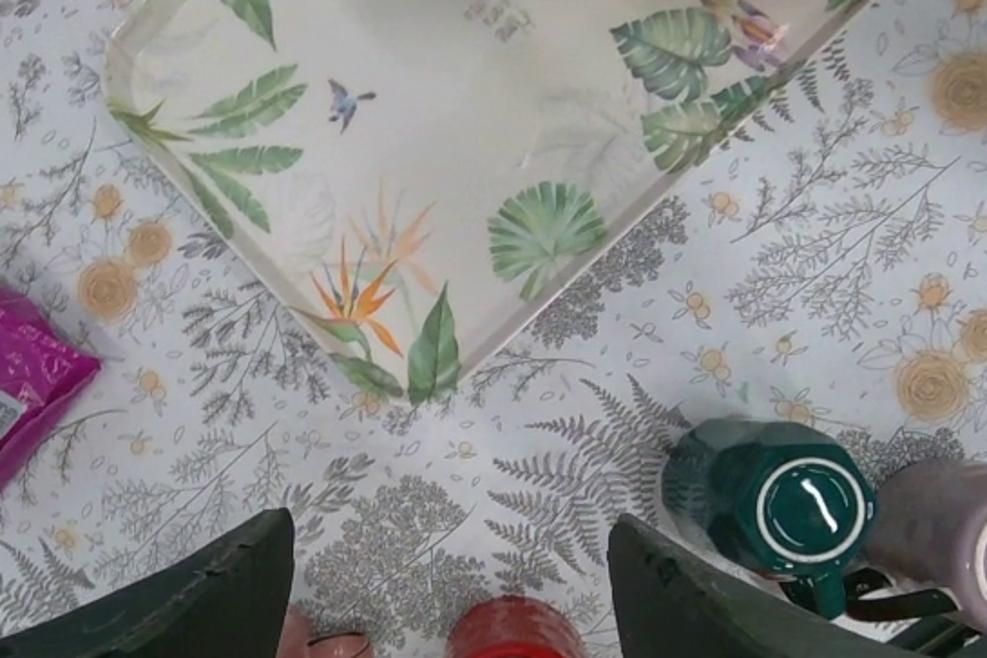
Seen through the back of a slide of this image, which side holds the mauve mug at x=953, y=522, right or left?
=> Left.
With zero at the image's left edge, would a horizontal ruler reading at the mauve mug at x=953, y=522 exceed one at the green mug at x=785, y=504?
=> Yes.
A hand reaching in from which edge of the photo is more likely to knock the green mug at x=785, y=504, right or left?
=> Right.
